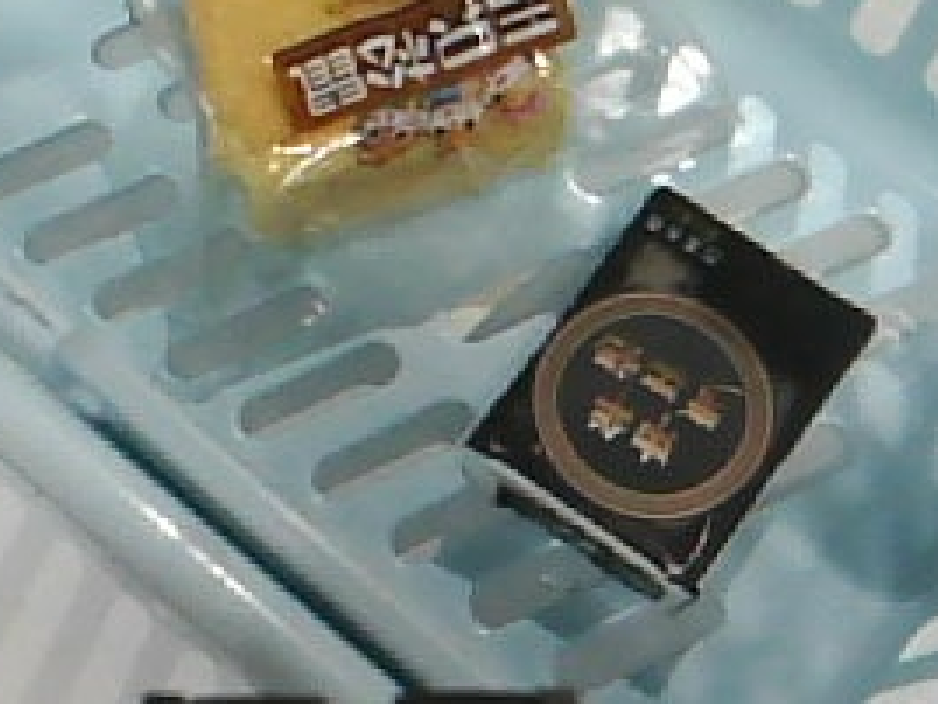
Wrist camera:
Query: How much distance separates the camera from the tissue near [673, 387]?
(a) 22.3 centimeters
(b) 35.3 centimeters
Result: (b) 35.3 centimeters
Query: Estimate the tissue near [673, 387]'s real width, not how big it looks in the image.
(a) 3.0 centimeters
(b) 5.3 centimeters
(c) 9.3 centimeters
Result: (b) 5.3 centimeters
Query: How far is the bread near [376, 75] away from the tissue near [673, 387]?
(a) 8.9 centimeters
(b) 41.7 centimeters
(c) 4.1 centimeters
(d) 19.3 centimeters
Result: (a) 8.9 centimeters
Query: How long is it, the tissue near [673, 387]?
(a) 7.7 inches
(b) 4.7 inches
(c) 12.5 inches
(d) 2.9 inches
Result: (d) 2.9 inches
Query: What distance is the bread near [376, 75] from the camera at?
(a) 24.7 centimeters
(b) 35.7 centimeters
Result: (b) 35.7 centimeters
